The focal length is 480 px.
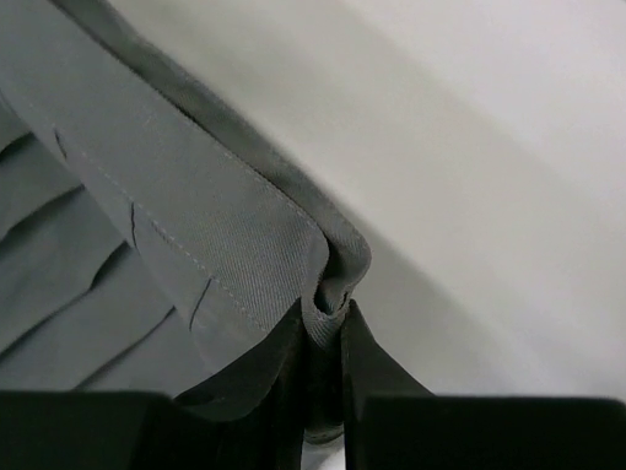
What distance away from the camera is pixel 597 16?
0.338 m

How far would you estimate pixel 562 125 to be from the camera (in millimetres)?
337

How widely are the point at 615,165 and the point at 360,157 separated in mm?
184

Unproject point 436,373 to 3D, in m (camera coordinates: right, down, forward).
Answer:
(0.089, 0.100, 0.339)

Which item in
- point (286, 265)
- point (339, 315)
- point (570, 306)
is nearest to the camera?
point (339, 315)

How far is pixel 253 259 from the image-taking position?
6.90 inches

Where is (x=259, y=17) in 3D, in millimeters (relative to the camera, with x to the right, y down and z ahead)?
(-39, -162, 364)

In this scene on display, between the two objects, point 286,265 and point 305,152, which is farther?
point 305,152

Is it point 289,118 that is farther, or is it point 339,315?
point 289,118

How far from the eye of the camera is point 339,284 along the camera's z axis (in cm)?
15.1

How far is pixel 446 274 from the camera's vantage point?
34.1 centimetres

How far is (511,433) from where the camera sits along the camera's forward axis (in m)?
0.031

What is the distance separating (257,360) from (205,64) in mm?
319

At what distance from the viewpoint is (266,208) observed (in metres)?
0.173

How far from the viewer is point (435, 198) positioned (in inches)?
13.57

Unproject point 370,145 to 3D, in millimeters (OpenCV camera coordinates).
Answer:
(42, -65, 351)

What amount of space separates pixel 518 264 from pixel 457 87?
0.446 feet

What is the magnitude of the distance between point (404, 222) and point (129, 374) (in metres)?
0.220

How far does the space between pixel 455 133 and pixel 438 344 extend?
15.3cm

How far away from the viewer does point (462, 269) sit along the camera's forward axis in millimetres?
340

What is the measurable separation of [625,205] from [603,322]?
0.280ft

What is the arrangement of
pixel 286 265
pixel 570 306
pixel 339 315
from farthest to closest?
1. pixel 570 306
2. pixel 286 265
3. pixel 339 315
